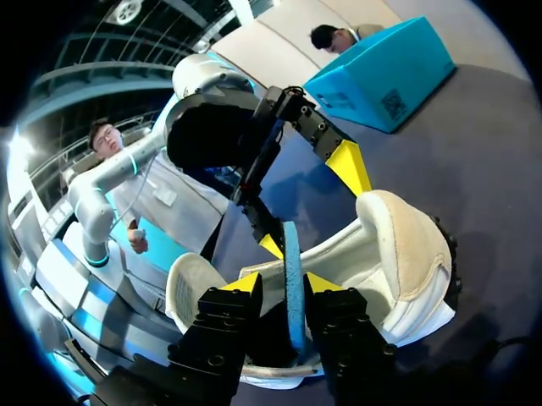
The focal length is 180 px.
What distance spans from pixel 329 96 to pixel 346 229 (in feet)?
1.298

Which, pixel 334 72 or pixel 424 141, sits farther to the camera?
pixel 334 72

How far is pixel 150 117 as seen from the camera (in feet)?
12.921

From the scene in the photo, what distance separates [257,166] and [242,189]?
0.033 metres

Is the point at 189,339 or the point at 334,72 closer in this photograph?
the point at 189,339

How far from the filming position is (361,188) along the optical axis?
0.097 metres

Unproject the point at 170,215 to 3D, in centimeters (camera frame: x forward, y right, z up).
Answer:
(81.3, -59.7, -3.8)

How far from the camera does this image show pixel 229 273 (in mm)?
422

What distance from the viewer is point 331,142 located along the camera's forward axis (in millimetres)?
103

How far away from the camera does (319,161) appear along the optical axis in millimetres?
403

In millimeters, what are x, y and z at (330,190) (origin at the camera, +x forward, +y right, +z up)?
(306, 84, 30)

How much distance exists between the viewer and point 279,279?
5.06 inches

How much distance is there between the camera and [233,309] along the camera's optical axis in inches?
2.83

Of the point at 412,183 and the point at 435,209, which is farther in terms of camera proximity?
the point at 412,183

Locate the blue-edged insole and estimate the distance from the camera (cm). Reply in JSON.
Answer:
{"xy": [291, 249], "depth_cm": 9.7}

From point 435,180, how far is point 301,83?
6.324 feet

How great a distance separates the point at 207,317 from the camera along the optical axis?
6.8 cm

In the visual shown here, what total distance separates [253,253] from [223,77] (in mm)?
343
